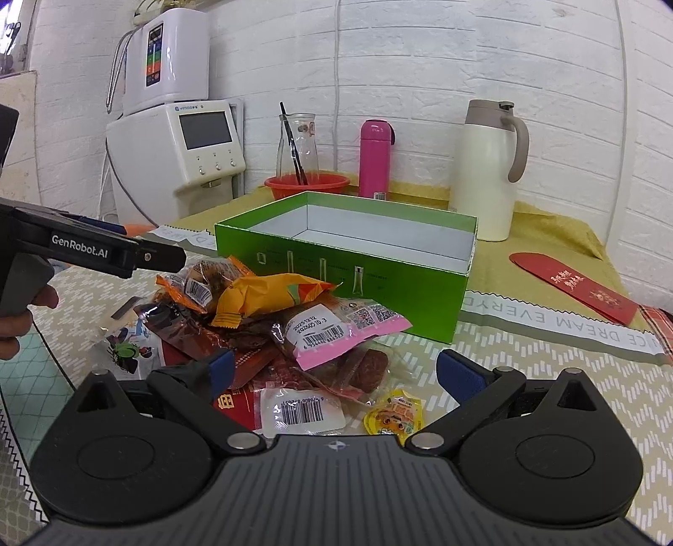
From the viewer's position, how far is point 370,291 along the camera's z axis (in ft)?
0.92

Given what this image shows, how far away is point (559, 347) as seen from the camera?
250 millimetres

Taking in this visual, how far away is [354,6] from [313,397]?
0.79 m

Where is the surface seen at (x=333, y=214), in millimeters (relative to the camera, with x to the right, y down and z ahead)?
(-7, -94, 501)

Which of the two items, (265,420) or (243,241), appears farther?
(243,241)

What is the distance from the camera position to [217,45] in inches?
28.41

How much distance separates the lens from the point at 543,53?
41.7 cm

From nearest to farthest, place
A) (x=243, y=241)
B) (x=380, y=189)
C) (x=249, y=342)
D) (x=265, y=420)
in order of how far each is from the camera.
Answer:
(x=265, y=420)
(x=249, y=342)
(x=243, y=241)
(x=380, y=189)

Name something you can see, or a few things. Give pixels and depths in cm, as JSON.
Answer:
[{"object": "small yellow sachet", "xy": [393, 415], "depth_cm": 17.7}, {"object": "red envelope", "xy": [572, 289], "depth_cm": 35.4}, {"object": "orange packet", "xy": [269, 294], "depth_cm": 19.8}, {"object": "open green box", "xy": [358, 269], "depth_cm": 27.5}, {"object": "pink-edged packet", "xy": [336, 328], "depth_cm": 18.4}]

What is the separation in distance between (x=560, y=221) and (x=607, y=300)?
261 mm

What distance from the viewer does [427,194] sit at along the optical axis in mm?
655

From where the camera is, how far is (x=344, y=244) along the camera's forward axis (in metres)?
0.48

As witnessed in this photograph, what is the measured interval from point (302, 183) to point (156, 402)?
62.2 cm

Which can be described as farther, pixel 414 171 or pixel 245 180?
pixel 245 180

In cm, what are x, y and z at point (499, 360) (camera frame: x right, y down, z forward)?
(14.2, 7.7, 24.2)

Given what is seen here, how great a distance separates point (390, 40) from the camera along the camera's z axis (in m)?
0.55

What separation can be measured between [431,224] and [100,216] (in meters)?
1.07

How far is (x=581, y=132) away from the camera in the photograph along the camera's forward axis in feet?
1.48
